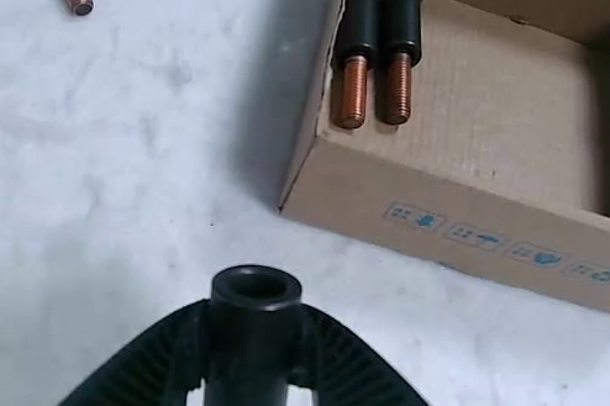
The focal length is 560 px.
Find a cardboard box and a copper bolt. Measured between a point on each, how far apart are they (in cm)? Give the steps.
Cardboard box: at (521, 179), depth: about 23.5 cm
Copper bolt: at (353, 90), depth: about 22.2 cm
Gap across the image: about 8.0 cm
Depth gap = 23.5 - 22.2 = 1.3 cm
Straight-line distance = sqrt(gap across the image^2 + depth gap^2) = sqrt(8.0^2 + 1.3^2) = 8.1 cm
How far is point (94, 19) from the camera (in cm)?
22.7
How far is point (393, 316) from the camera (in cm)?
20.0
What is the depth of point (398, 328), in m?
0.199
